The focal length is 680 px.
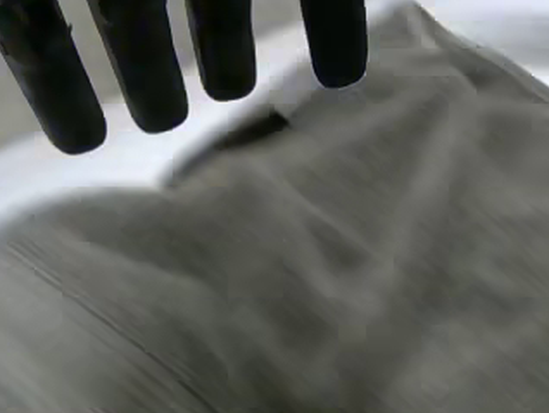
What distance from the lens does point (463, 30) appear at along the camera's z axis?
2.062 ft

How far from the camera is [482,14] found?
2.151ft

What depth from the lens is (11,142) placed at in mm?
778

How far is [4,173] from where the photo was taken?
696mm

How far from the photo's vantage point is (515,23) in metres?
0.593

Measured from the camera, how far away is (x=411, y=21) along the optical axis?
42.3 centimetres

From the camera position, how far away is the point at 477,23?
63.1 centimetres

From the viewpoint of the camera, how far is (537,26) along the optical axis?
1.864 feet
